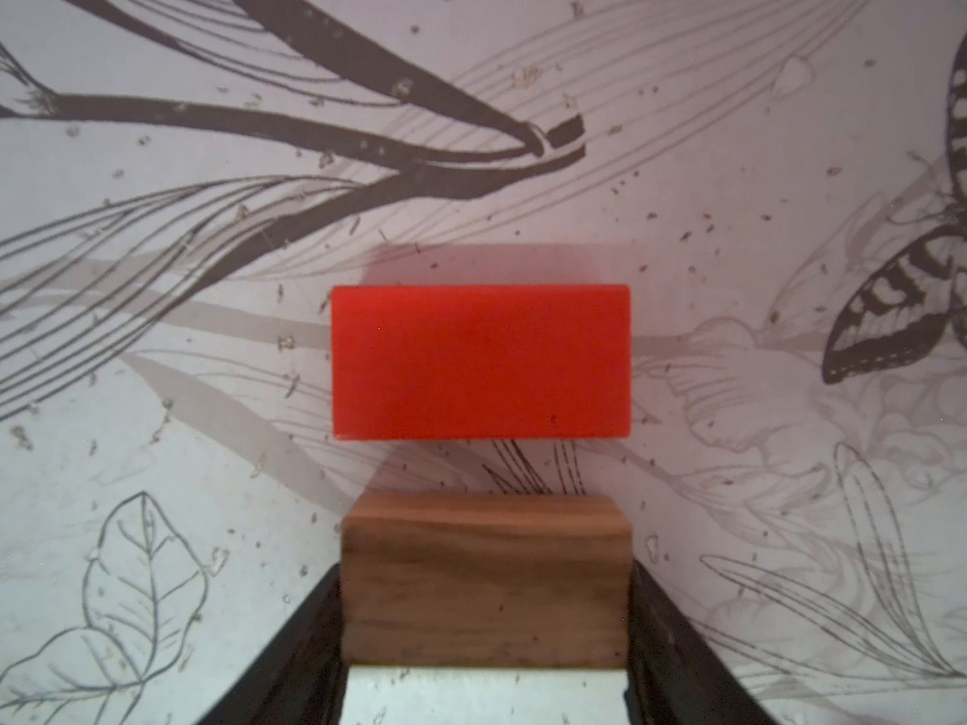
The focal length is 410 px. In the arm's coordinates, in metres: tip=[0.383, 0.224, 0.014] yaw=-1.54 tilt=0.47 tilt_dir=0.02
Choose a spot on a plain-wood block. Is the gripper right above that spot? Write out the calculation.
Plain-wood block: at (484, 550)
Going straight down, the gripper lands at: (487, 587)
Error right in the picture ≈ -0.001 m
Error up in the picture ≈ 0.014 m
Picture right, in the arm's axes = (cos(yaw), sin(yaw)) = (cos(-1.54), sin(-1.54)) = (0.031, -1.000)
Picture up, in the arm's axes = (-sin(yaw), cos(yaw)) = (1.000, 0.031)
Move = error right * picture right + error up * picture up = -0.001 * (0.031, -1.000) + 0.014 * (1.000, 0.031) = (0.014, 0.001) m
Goal = tip + move = (0.383, 0.224) + (0.014, 0.001) = (0.397, 0.225) m
Distance to move = sqrt(0.014^2 + 0.001^2) = 0.014 m
Lined up (within 0.02 m)? 0.014 < 0.02, so yes
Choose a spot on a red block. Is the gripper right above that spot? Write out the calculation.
Red block: at (481, 362)
Going straight down, the gripper lands at: (487, 587)
Error right in the picture ≈ -0.001 m
Error up in the picture ≈ 0.049 m
Picture right, in the arm's axes = (cos(yaw), sin(yaw)) = (cos(-1.54), sin(-1.54)) = (0.031, -1.000)
Picture up, in the arm's axes = (-sin(yaw), cos(yaw)) = (1.000, 0.031)
Move = error right * picture right + error up * picture up = -0.001 * (0.031, -1.000) + 0.049 * (1.000, 0.031) = (0.049, 0.003) m
Goal = tip + move = (0.383, 0.224) + (0.049, 0.003) = (0.432, 0.227) m
Distance to move = sqrt(0.049^2 + 0.003^2) = 0.049 m
Lined up (within 0.02 m)? 0.049 >= 0.02, so no
